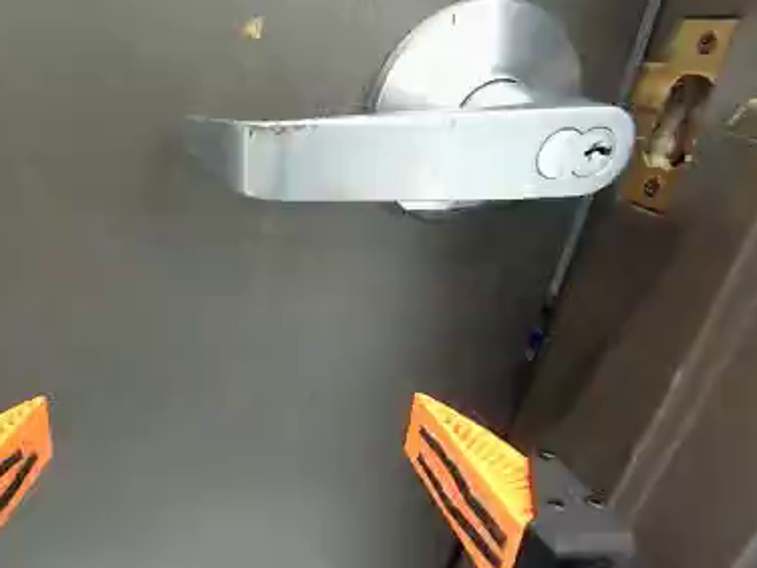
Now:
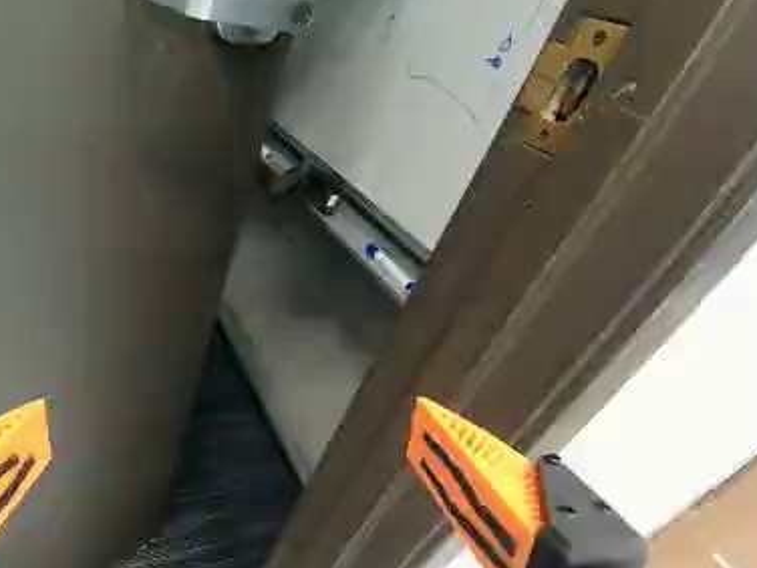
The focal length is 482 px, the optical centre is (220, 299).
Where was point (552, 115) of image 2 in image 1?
[665, 159]
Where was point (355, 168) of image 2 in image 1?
hidden
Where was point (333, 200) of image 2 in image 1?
hidden
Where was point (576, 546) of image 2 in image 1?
on the gripper
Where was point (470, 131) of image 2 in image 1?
hidden
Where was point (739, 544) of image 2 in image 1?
out of view
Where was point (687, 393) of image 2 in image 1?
out of view
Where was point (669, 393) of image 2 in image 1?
out of view
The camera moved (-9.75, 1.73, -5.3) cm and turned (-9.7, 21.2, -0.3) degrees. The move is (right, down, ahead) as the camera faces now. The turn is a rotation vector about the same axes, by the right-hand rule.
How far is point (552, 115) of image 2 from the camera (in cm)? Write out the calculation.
In image 1: (665, 159)
Lens distortion: small
Without the rotation = (665, 159) rotated by (9.7, -21.2, 0.3) degrees = (425, 108)
Disparity in x = 425 - 552 = -127 px
Pixels from centre = 425 - 220 = 205 px
Depth = (focal length * move right - pixels from centre * move ahead) / disparity = (482 * (-9.75) - 205 * (-5.3)) / (-127) = (-4699.5 - (-1086.5)) / (-127) = -3613 / (-127) = 28.4 cm
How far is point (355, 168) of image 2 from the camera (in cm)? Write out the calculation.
In image 1: hidden, so can't triangulate
Depth by eye ≈ 93.7 cm
